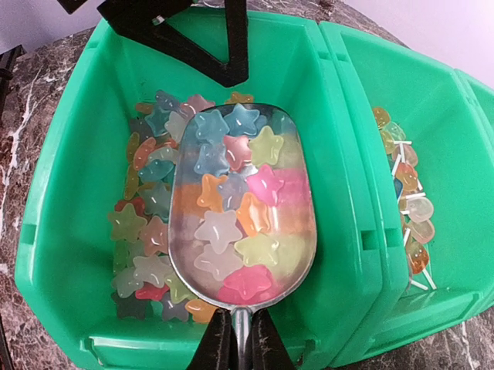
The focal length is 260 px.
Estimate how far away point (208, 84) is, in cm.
15.5
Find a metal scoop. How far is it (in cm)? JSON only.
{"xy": [276, 165], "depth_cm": 11.4}
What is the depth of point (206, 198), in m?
0.107
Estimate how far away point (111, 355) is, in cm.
8.6
